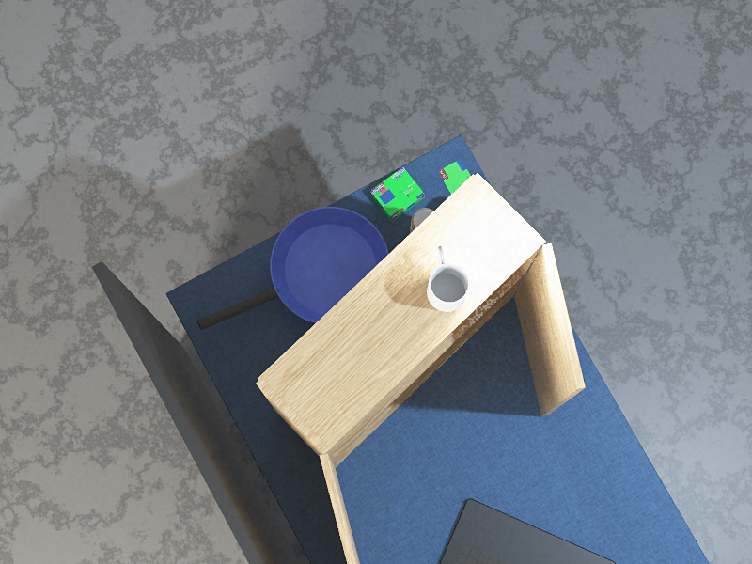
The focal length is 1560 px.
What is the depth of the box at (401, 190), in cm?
312.0
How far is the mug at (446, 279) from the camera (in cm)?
257.4
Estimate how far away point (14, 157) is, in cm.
396.5
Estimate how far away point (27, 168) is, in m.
3.96
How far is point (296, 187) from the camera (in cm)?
395.4
